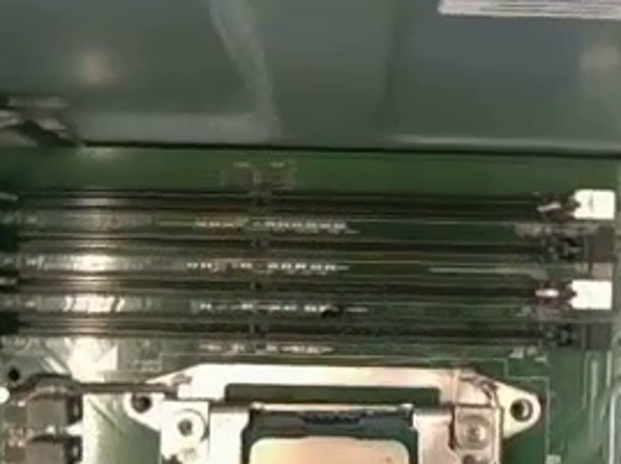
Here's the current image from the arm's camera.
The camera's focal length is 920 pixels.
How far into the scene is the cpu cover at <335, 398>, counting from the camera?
22.1cm from the camera.
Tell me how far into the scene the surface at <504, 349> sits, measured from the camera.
Close to 22.4cm.
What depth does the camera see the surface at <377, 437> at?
Approximately 21.7cm.
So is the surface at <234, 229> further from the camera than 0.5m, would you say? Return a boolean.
false
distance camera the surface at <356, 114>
Its depth is about 19.5cm.
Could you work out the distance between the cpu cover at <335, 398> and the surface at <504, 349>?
Somewhere around 4.3cm.
